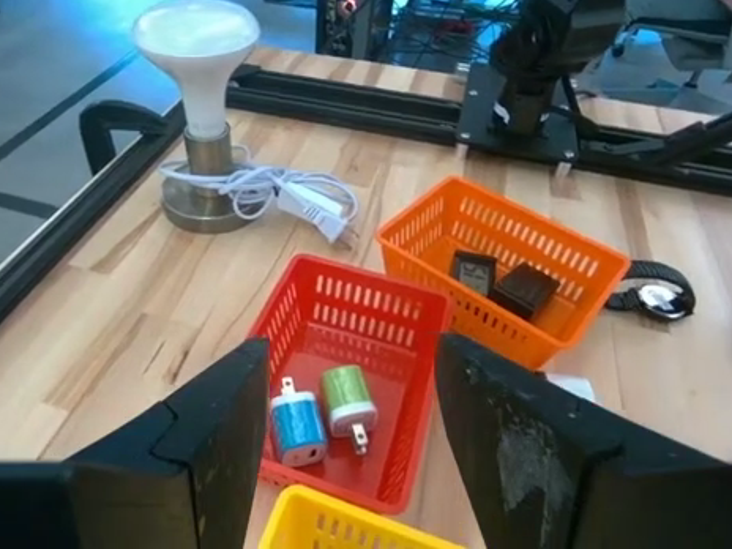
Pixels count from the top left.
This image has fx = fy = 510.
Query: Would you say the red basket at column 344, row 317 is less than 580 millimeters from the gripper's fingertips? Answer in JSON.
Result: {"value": true}
